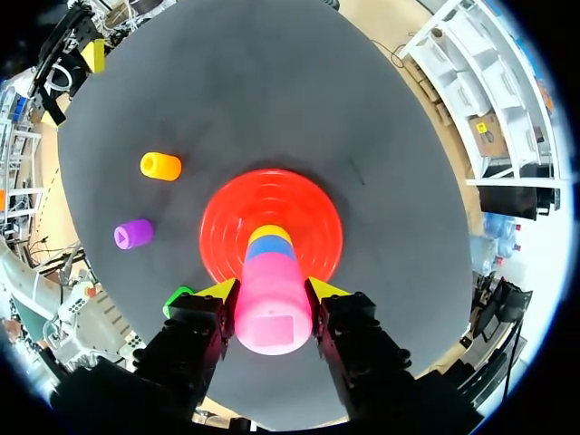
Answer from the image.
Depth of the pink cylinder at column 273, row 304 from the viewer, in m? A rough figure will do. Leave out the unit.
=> 0.08
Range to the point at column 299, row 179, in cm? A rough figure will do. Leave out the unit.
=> 20
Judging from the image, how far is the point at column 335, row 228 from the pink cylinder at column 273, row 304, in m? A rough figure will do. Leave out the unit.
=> 0.14
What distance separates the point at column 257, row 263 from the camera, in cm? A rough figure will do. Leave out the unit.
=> 12
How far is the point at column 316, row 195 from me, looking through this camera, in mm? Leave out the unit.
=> 204
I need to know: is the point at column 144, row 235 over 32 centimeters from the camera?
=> no
